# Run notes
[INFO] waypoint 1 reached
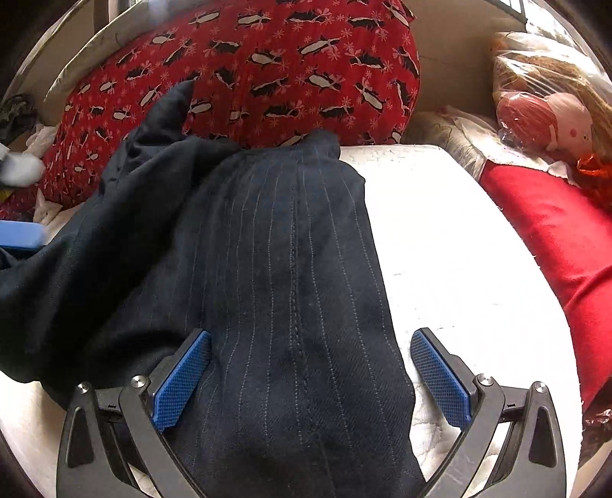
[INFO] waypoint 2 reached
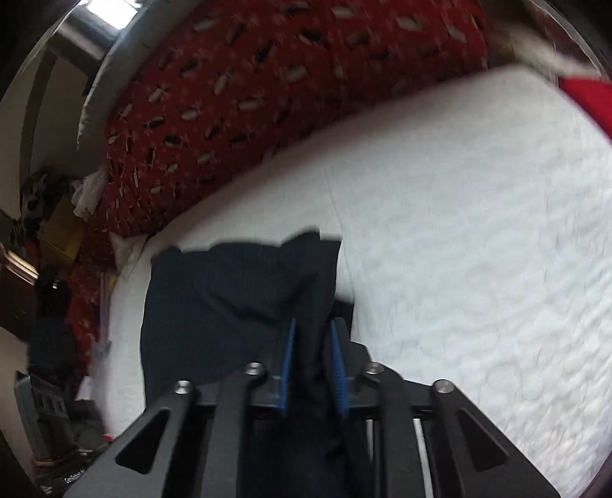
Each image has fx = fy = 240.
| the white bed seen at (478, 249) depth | 12.4 centimetres. |
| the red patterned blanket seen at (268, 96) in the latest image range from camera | 28.7 centimetres. |
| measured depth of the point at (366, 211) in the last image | 18.6 centimetres. |
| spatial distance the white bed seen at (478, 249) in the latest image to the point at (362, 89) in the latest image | 28.6 centimetres. |
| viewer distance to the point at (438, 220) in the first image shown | 18.1 centimetres. |
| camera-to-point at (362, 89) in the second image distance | 27.3 centimetres. |
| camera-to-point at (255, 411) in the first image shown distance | 7.4 centimetres. |
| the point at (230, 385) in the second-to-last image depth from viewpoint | 8.5 centimetres. |
